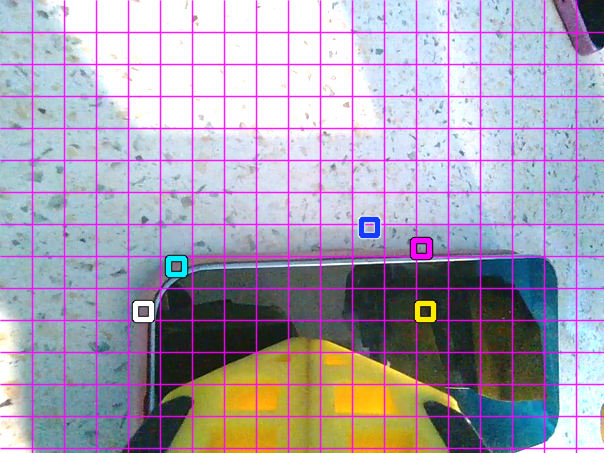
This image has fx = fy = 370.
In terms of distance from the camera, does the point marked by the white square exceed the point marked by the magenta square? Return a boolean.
false
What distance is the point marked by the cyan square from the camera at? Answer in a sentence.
The distance between the camera and the point marked by the cyan square comes out to 90 millimetres.
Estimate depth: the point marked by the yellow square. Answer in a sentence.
Measured from the camera, the point marked by the yellow square is 121 millimetres away.
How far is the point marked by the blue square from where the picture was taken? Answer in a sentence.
Looking through the camera, the point marked by the blue square is about 125 millimetres away.
